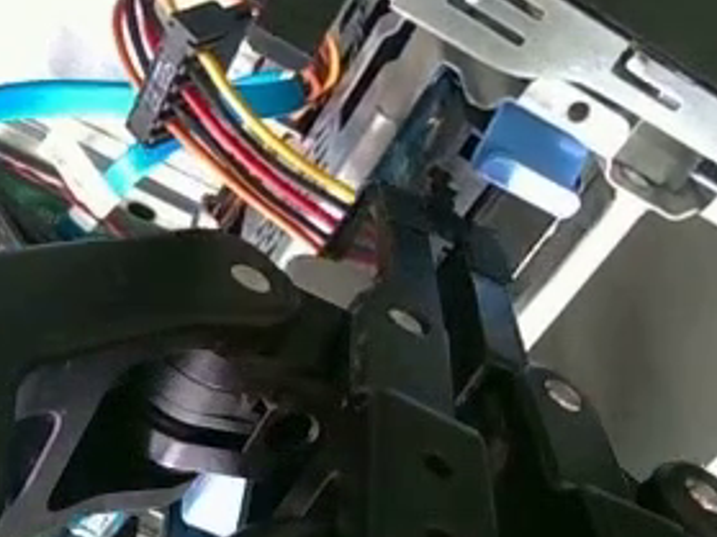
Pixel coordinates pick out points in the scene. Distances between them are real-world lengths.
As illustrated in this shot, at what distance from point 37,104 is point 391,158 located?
67 millimetres

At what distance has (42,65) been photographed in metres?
0.310

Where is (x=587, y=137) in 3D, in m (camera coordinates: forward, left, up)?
(0.151, -0.033, 0.019)

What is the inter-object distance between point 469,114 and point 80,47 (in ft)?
0.606

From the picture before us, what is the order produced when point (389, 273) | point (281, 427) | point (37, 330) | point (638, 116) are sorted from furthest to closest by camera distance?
point (638, 116) > point (389, 273) > point (281, 427) > point (37, 330)

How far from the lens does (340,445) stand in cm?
9.5

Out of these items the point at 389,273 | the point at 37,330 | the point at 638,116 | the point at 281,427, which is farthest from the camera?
the point at 638,116

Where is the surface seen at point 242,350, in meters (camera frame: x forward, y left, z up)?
(0.110, 0.012, -0.009)

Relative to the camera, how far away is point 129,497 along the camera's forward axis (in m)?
0.106

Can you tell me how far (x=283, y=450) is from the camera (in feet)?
0.361

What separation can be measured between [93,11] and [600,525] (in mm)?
250

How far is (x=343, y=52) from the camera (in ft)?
0.676

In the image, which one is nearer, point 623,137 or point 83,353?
point 83,353

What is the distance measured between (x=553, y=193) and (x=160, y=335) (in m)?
0.074

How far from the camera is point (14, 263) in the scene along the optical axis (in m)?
0.094

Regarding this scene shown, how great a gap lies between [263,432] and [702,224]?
0.167m

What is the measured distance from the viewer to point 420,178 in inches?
6.39

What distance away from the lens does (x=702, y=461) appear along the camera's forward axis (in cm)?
18.1

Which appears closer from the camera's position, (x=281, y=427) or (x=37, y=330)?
(x=37, y=330)

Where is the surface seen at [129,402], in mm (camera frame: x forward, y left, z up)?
(105, 24, -14)

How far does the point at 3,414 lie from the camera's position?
78 millimetres

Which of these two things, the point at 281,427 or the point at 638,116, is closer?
the point at 281,427

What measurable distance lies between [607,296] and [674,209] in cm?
12.0
